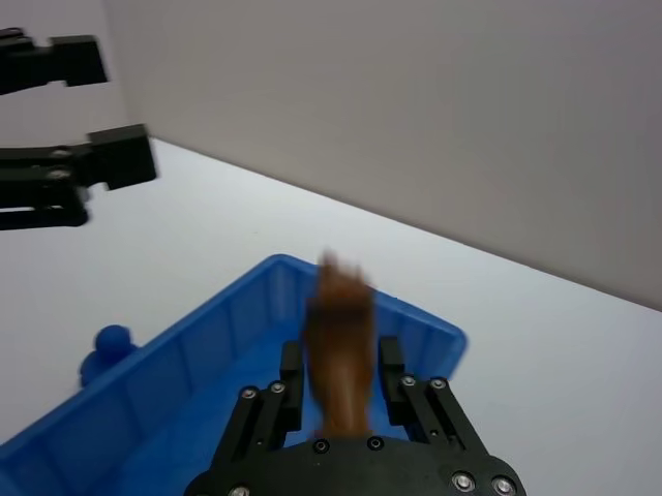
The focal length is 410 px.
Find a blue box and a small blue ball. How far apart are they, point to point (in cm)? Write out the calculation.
Blue box: pixel (196, 337), depth ≈ 29.9 cm
Small blue ball: pixel (110, 341), depth ≈ 31.7 cm
Offset across the image ≈ 7.4 cm
Depth offset = 31.7 - 29.9 = 1.8 cm
Total distance = sqrt(offset across the image^2 + depth offset^2) = sqrt(7.4^2 + 1.8^2) = 7.6 cm
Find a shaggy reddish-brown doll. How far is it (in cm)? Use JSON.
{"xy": [339, 331], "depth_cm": 16.3}
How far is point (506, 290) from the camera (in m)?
0.447
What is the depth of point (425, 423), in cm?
13.2
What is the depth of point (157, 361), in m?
0.274
